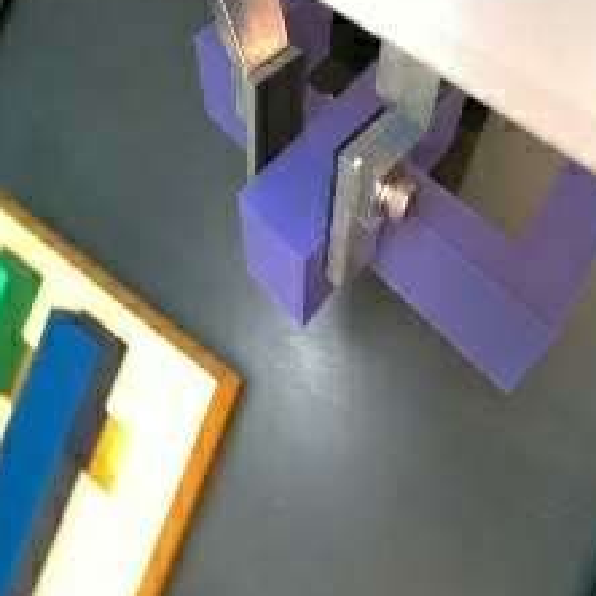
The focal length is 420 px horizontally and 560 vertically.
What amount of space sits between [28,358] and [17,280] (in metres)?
0.052

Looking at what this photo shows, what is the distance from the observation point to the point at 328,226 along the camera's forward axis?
0.467ft

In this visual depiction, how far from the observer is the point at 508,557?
0.850 feet

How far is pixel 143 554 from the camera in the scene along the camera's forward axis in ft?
0.800

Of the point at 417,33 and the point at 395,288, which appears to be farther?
the point at 395,288

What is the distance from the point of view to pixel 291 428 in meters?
0.289

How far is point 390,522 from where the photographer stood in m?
0.272

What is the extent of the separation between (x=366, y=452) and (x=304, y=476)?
0.043 meters

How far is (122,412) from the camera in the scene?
0.833 ft

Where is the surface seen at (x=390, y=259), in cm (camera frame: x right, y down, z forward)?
(3.5, -1.1, 16.1)

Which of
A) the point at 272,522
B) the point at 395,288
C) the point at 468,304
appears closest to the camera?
the point at 468,304

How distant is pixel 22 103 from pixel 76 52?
0.192 feet

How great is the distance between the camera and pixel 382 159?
0.391 feet

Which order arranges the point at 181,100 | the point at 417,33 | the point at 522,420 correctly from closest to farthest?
the point at 417,33 < the point at 522,420 < the point at 181,100

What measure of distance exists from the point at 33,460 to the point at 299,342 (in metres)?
0.170

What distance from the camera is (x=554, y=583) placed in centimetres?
25.4

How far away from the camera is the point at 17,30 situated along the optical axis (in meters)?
0.359

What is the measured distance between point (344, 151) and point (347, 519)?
0.212 metres

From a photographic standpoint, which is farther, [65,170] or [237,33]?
[65,170]

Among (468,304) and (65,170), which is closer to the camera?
(468,304)

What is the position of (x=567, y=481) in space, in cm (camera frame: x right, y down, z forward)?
(16.3, 8.4, 25.7)

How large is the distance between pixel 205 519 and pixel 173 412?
8.1cm

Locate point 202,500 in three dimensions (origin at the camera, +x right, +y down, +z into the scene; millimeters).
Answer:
(-68, 109, 295)
